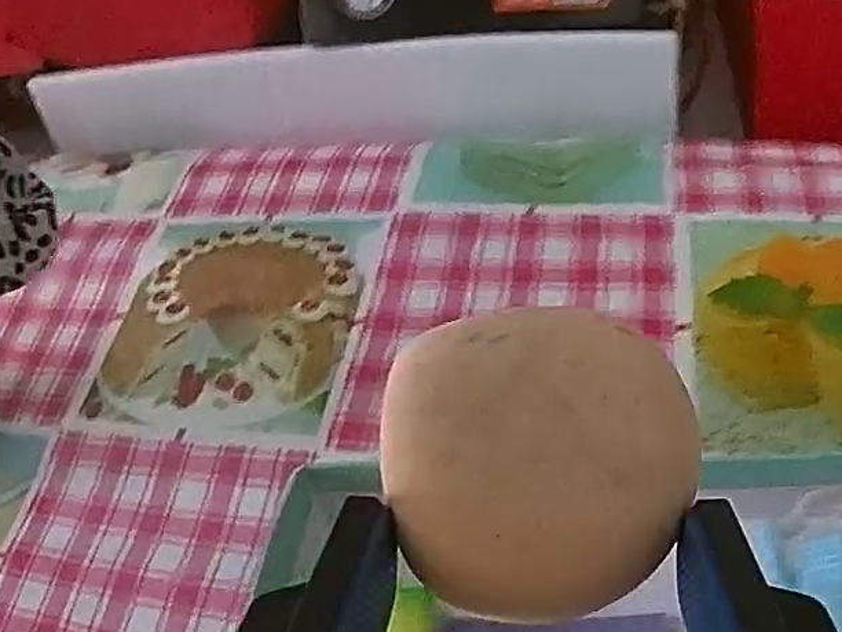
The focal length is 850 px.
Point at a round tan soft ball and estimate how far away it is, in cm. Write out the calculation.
Location: (538, 434)
Edge pixels: (381, 465), (699, 465)
Apparent size = 699 - 381 = 318 px
Real size ~ 4.5 cm
Depth = focal length * real size / apparent size = 850 * 4.5 / 318 = 12.0 cm
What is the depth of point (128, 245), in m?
0.376
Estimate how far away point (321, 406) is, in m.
0.302
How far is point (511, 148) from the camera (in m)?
0.395
